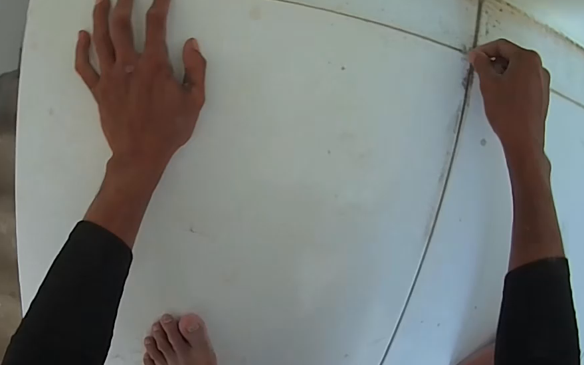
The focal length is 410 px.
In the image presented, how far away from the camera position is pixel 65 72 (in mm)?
368

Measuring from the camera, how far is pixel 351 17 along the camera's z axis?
15.88 inches

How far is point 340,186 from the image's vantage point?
1.472 feet

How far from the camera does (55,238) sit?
1.329 ft

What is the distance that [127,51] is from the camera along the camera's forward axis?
34.6 centimetres

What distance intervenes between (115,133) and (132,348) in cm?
28.1

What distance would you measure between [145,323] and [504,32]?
0.572m

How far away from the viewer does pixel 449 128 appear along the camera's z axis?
451mm

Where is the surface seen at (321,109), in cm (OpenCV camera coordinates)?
(3.2, -7.6, 42.1)

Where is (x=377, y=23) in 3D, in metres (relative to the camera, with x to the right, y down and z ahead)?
(0.096, -0.168, 0.409)

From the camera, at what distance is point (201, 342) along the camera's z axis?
0.453m

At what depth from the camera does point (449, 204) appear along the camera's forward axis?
0.476m

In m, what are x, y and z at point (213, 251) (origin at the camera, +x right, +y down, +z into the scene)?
(-0.087, 0.077, 0.446)

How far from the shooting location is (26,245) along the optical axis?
1.332 ft

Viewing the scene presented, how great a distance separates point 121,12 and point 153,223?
22.7 cm
